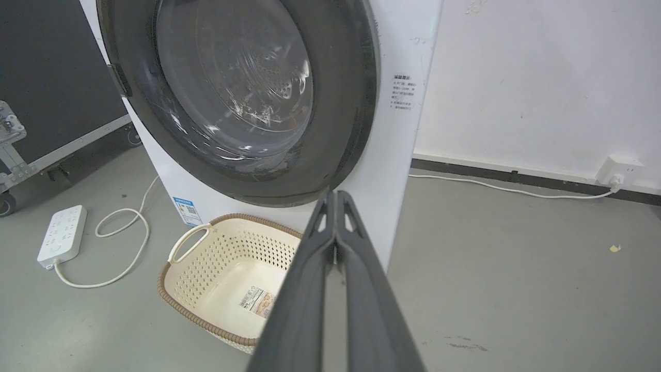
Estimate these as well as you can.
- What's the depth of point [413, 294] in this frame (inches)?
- 24.2 inches
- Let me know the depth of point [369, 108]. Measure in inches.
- 12.8 inches
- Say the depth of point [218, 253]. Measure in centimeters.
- 63.5 centimeters
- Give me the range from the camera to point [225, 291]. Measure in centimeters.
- 62.2 centimeters
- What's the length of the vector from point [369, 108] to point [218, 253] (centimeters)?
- 52.9 centimeters
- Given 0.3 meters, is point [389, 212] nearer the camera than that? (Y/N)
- N
